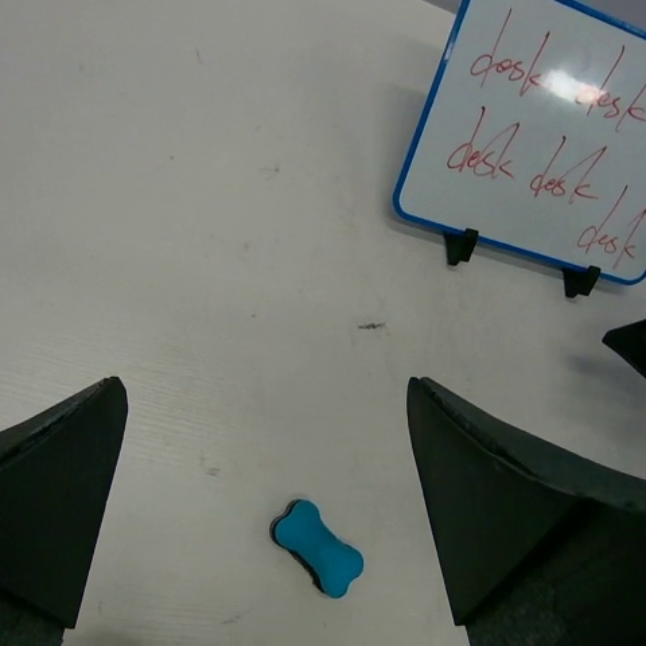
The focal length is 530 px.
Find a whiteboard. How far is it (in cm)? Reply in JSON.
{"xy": [564, 141], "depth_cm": 48.5}
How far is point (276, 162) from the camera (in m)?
0.493
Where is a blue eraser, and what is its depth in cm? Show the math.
Position in the image: (334, 564)
Opposite edges: (284, 512), (350, 581)
Span in pixels = √((350 − 284)² + (581 − 512)²) = 95 px
True span ≈ 7.1 cm
Distance from the camera = focal length × true span ÷ span in pixels = 530 × 7.1 ÷ 95 = 39.6 cm
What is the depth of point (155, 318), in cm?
42.3
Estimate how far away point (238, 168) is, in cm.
47.9
